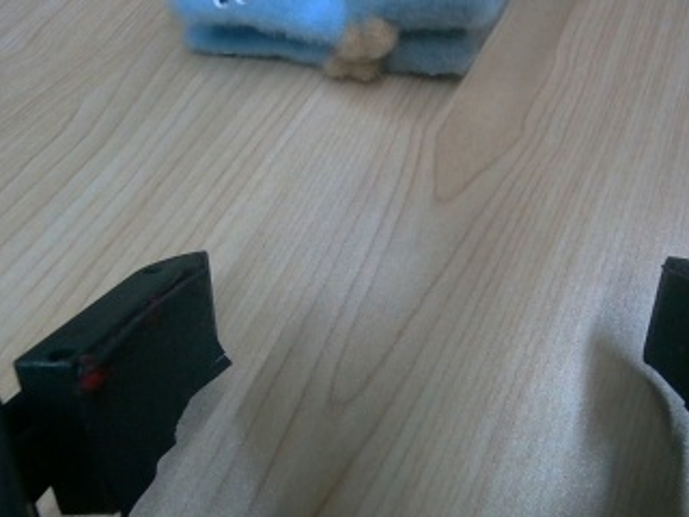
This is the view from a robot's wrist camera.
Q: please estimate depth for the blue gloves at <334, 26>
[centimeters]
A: Looks like 14.2 centimeters.
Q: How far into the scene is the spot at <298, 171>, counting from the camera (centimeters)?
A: Estimated at 13.7 centimeters.
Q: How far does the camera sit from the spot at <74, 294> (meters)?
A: 0.129 meters from the camera.
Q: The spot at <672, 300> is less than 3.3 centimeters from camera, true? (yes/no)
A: No
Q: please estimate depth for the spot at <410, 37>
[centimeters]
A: The depth is 13.9 centimeters.
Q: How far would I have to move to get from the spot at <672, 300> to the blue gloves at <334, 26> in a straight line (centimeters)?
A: Close to 11.8 centimeters.
